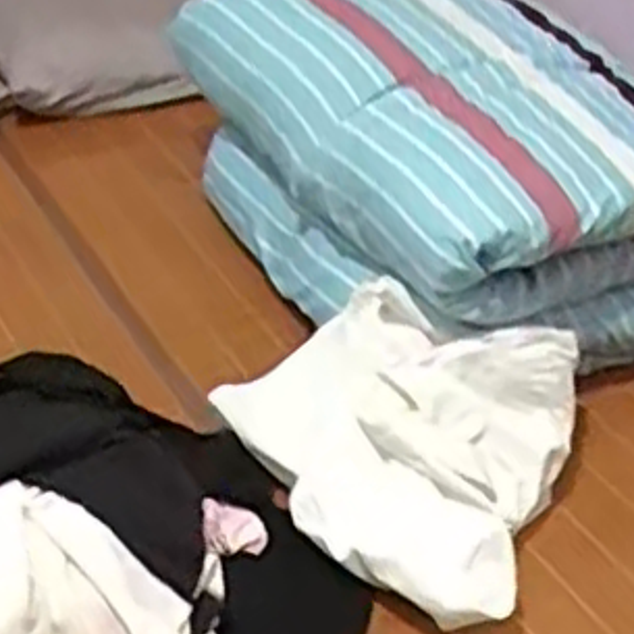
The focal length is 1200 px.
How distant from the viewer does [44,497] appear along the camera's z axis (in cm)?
97.9

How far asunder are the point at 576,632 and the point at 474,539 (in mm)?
135

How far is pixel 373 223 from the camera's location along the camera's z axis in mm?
1335

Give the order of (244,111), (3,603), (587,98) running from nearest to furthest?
(3,603) → (587,98) → (244,111)

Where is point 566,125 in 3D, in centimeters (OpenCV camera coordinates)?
(26.3, -20.1, 129.7)

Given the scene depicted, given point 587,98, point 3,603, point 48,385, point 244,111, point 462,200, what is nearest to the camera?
point 3,603

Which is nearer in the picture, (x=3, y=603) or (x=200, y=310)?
(x=3, y=603)

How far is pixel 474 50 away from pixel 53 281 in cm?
65.3

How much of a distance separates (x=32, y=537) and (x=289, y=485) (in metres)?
0.33

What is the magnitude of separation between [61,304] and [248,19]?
0.46 metres

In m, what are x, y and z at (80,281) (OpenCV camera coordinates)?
(-0.328, -0.049, 1.657)

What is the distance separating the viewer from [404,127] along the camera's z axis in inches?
53.50

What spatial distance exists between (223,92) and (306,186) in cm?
27.9

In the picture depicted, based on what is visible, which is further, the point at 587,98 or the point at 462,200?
the point at 587,98

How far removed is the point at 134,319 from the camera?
5.420 ft

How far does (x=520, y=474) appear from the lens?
4.032 feet

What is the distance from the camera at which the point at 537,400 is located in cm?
124.9

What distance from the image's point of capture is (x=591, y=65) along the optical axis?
1.47 meters

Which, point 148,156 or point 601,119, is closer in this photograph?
point 601,119

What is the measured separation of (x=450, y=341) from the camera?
1259 millimetres

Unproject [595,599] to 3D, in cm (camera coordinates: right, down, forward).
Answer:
(27.0, 27.5, 116.0)

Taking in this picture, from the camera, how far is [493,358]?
1258mm

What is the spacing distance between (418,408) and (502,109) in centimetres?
33.6
